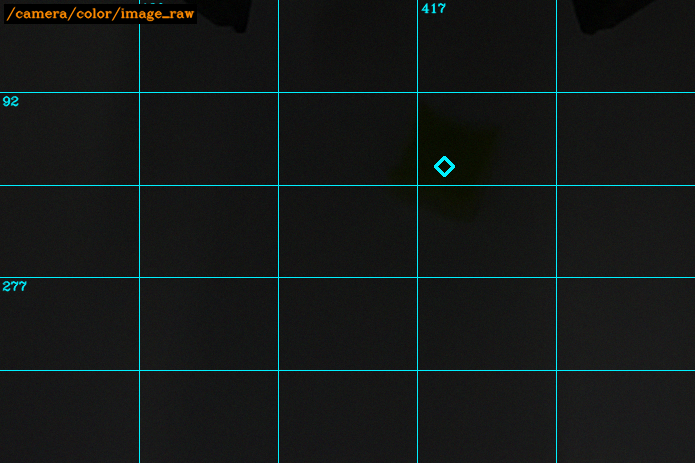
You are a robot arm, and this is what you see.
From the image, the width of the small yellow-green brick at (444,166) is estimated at 17 mm.
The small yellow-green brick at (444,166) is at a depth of 154 mm.
